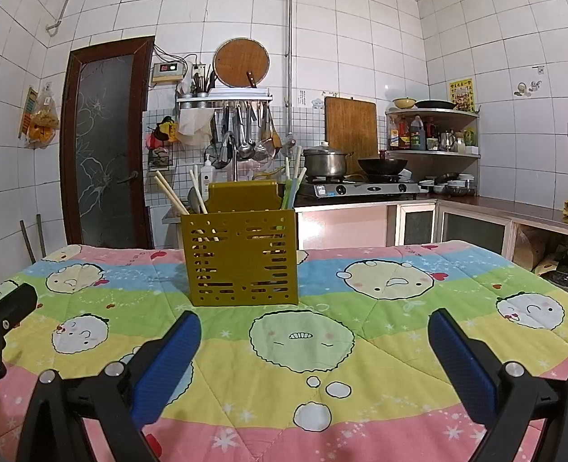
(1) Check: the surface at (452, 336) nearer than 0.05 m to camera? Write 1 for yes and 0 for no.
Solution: 0
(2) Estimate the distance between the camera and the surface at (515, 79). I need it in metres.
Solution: 1.20 m
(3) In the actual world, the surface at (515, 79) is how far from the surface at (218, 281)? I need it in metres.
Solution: 2.18 m
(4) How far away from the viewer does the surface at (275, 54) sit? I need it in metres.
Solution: 1.63 m
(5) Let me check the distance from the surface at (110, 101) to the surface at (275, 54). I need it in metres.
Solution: 1.15 m
